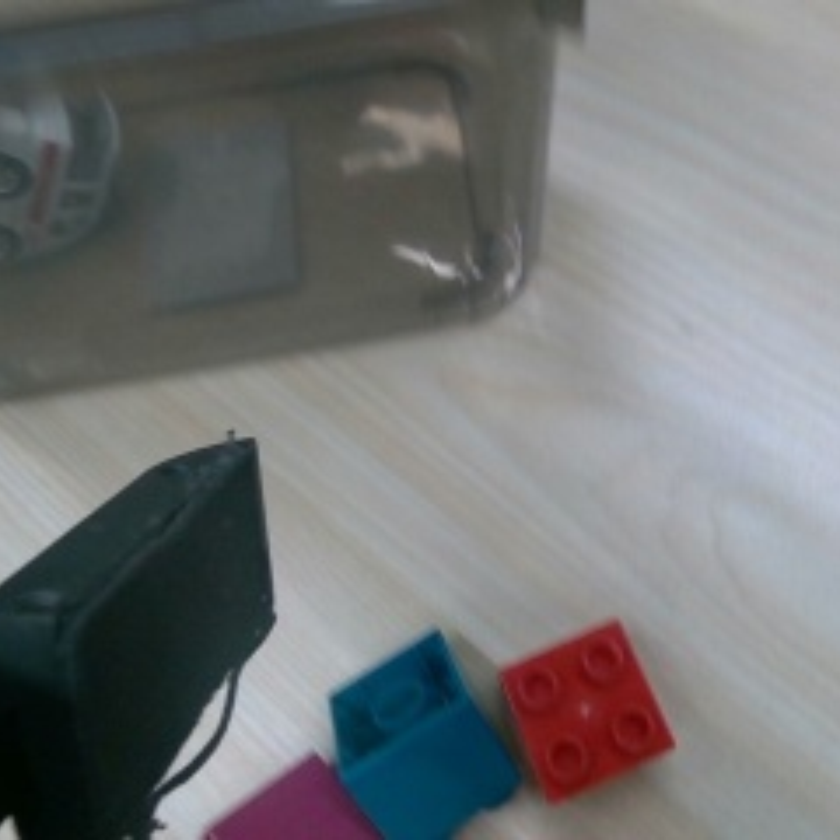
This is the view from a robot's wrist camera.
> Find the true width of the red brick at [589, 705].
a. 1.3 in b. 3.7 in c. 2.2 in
a.
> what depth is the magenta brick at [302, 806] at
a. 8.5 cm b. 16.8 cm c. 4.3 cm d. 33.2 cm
b.
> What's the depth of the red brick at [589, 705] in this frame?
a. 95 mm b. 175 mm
b.
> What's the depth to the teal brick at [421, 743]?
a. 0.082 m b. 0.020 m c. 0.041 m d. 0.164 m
d.
